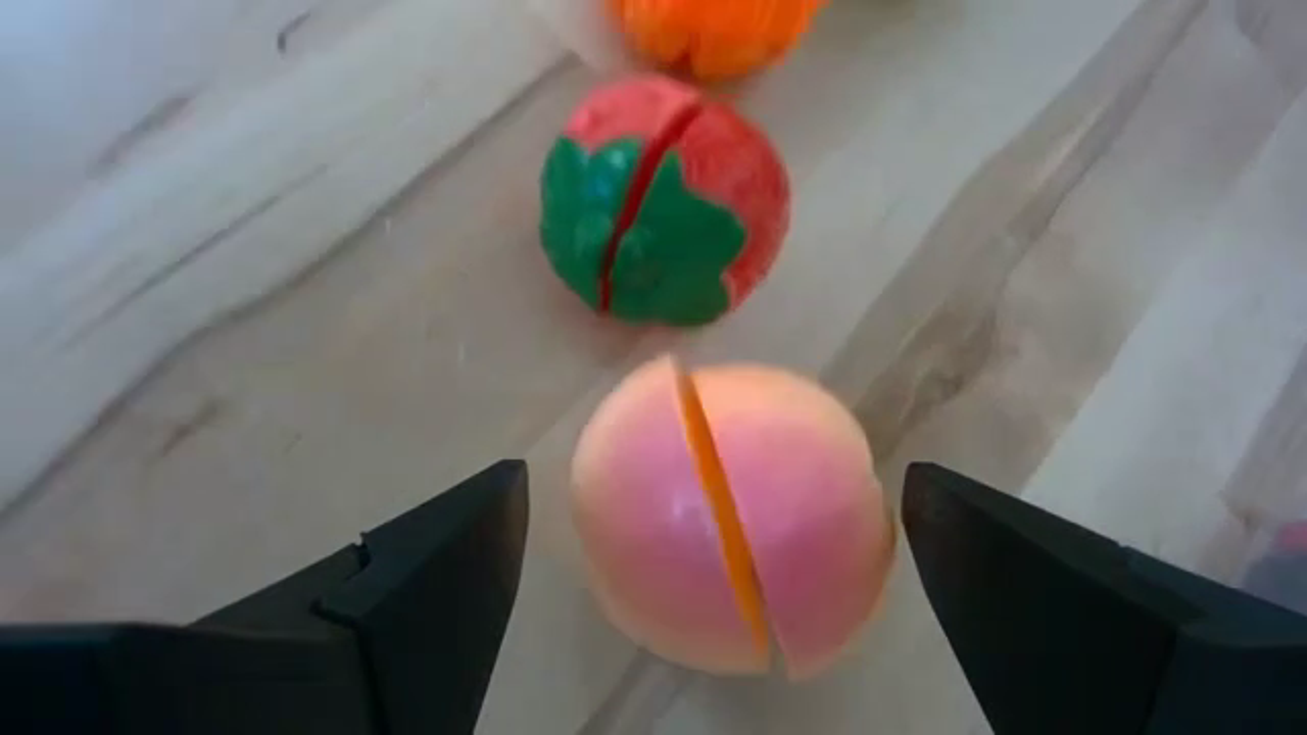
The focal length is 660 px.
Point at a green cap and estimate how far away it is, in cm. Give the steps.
Pixel: (662, 199)
Edge pixels: (542, 221), (745, 240)
Span in pixels = sqrt((745 - 542)^2 + (240 - 221)^2) = 204 px
Physical span ≈ 3.5 cm
Distance = focal length * physical span / span in pixels = 660 * 3.5 / 204 = 11.3 cm
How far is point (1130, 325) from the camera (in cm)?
17.2
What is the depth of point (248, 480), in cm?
11.7
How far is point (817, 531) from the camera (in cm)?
9.4
